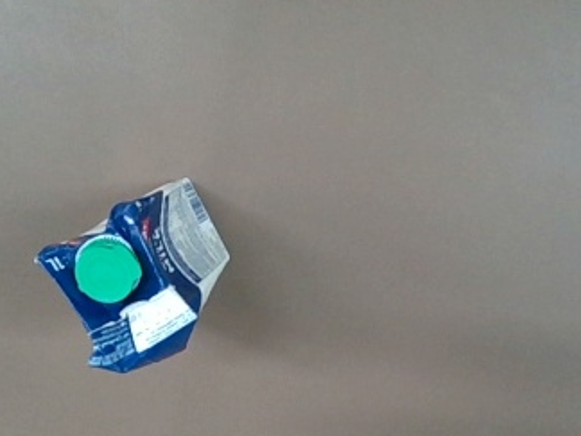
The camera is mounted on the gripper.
Of pixel (85,219) and pixel (104,327), which lies nearer to the camera? Answer: Pixel (104,327)
